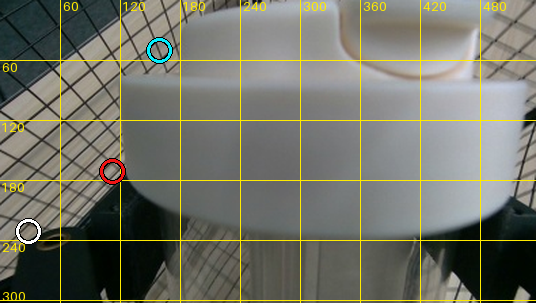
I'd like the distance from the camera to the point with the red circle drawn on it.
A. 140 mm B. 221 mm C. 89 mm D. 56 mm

B. 221 mm

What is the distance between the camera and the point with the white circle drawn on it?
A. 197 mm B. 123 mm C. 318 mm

A. 197 mm

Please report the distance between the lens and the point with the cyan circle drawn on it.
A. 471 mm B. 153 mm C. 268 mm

C. 268 mm

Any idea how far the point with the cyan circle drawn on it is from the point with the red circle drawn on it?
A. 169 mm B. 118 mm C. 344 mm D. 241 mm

B. 118 mm

